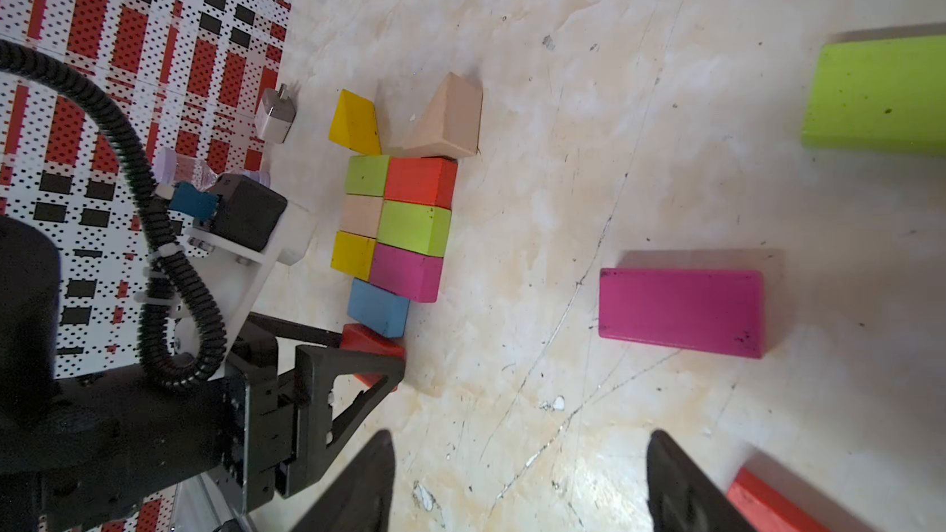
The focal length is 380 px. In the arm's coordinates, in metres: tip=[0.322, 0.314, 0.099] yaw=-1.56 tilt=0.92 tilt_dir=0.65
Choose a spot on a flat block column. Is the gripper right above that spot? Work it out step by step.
Flat block column: at (414, 229)
Where the gripper would land: (643, 407)
Offset right in the picture ≈ -0.142 m
Offset up in the picture ≈ 0.092 m
Picture right, in the arm's axes = (cos(yaw), sin(yaw)) = (cos(-1.56), sin(-1.56)) = (0.011, -1.000)
Picture up, in the arm's axes = (-sin(yaw), cos(yaw)) = (1.000, 0.011)
Move = offset right × picture right + offset up × picture up = -0.142 × (0.011, -1.000) + 0.092 × (1.000, 0.011) = (0.090, 0.143) m
Target = tip + move = (0.322, 0.314) + (0.090, 0.143) = (0.412, 0.457) m
Length of the move = √(0.090² + 0.143²) = 0.169 m
Lined up (within 0.02 m)? 0.169 ≥ 0.02, so no
